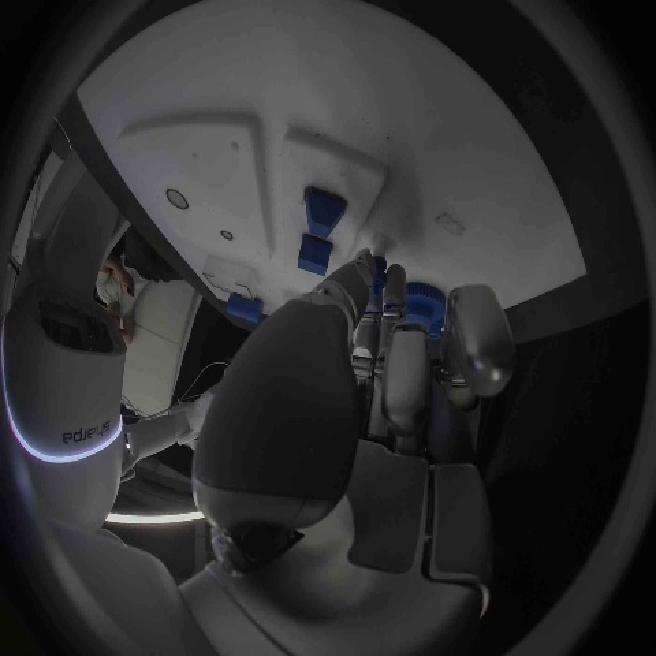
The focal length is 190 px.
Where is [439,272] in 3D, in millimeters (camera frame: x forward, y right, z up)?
(139, 90, 38)

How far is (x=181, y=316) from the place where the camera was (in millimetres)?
1315

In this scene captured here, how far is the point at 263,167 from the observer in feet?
0.30

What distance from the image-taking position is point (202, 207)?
116mm

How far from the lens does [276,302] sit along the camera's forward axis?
304mm

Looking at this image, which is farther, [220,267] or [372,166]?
[220,267]

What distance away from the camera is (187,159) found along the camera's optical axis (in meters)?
0.08

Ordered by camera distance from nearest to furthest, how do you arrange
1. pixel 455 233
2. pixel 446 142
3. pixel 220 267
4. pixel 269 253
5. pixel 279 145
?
1. pixel 446 142
2. pixel 279 145
3. pixel 455 233
4. pixel 269 253
5. pixel 220 267

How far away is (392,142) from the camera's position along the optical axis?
0.07m

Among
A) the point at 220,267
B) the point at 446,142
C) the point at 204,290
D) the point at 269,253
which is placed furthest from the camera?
the point at 204,290

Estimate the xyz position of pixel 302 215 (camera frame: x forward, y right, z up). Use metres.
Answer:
(0.112, -0.018, 0.059)

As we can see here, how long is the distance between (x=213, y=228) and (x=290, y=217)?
83 millimetres

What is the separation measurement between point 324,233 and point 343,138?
4.1 cm

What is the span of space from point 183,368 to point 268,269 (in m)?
1.56

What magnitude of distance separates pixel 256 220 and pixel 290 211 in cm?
3.4

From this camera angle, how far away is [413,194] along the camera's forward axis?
0.09 meters

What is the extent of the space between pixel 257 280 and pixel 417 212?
212 millimetres

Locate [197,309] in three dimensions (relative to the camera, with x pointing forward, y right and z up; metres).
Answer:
(1.372, -1.148, 0.136)

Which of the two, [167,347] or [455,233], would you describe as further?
[167,347]

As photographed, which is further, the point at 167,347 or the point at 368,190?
the point at 167,347

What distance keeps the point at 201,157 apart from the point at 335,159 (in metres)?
0.08

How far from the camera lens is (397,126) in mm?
60

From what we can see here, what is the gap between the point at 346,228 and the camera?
0.376 feet
